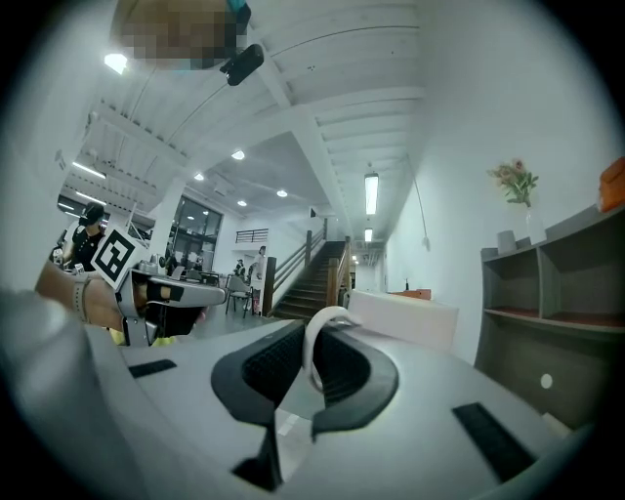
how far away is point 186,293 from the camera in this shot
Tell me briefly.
0.14 metres from the camera.

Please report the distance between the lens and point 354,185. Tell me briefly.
Estimated at 2.59 metres.

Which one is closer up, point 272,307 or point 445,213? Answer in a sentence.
It's point 445,213.

